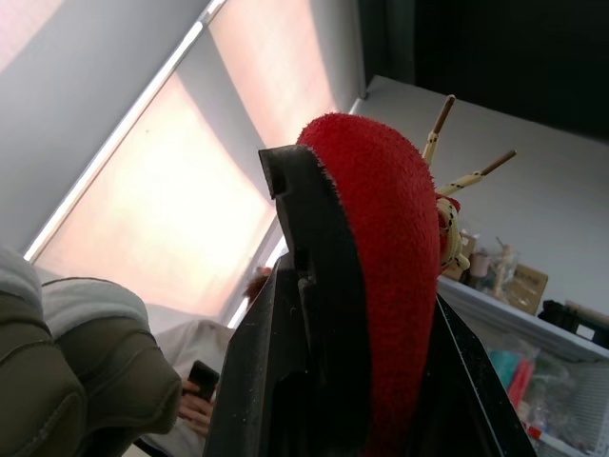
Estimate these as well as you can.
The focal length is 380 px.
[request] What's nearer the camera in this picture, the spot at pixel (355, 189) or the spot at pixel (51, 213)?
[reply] the spot at pixel (355, 189)
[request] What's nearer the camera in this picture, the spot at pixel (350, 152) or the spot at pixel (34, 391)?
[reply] the spot at pixel (350, 152)
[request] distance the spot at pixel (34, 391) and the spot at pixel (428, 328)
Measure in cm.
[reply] 13.9cm
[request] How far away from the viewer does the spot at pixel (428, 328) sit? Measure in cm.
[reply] 6.3cm
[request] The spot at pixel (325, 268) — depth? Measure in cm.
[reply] 6.0cm
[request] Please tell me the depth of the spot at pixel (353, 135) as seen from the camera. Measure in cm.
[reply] 6.9cm
